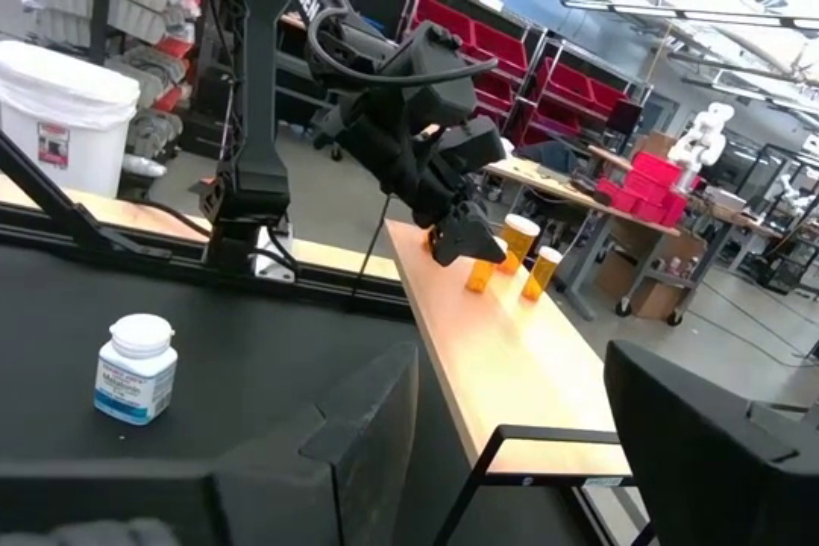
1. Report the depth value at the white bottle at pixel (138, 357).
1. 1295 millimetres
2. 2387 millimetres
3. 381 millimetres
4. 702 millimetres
3.
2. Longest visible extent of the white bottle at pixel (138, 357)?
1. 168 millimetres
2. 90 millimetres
2.
